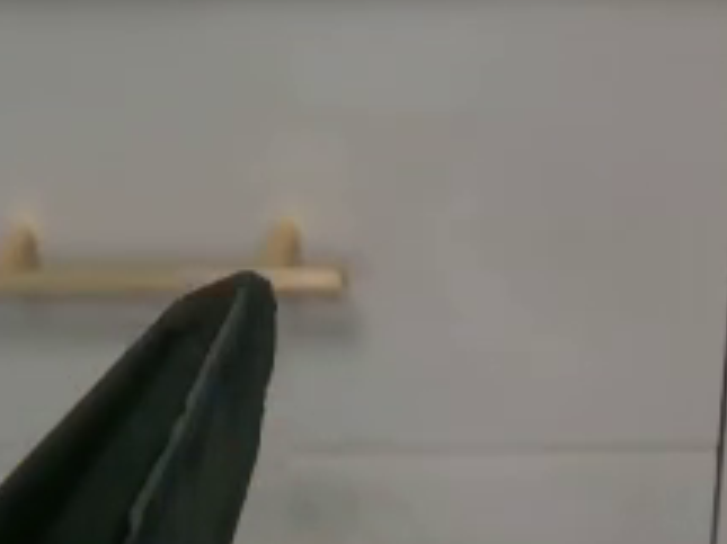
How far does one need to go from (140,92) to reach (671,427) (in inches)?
8.99

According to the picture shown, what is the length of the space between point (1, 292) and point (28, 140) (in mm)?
51

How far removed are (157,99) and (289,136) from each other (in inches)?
1.56

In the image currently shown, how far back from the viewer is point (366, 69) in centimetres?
33.9

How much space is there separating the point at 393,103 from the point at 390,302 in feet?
0.27

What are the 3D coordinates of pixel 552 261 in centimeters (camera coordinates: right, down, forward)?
(6.5, -0.4, 37.8)

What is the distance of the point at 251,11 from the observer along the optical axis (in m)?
0.33

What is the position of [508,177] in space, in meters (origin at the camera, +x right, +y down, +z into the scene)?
(0.047, -0.031, 0.357)

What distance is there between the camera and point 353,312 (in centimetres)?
40.7

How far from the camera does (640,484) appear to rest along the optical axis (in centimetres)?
44.8

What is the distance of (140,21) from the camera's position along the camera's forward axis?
341 mm

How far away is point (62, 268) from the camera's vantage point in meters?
0.41

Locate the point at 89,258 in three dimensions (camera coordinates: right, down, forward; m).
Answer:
(-0.090, -0.004, 0.406)

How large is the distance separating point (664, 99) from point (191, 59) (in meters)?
0.14

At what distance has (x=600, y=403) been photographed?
42.1 cm

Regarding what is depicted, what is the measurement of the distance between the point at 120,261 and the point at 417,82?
0.13m

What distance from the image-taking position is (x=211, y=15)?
33.5 cm

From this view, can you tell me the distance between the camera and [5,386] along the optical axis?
0.46 m
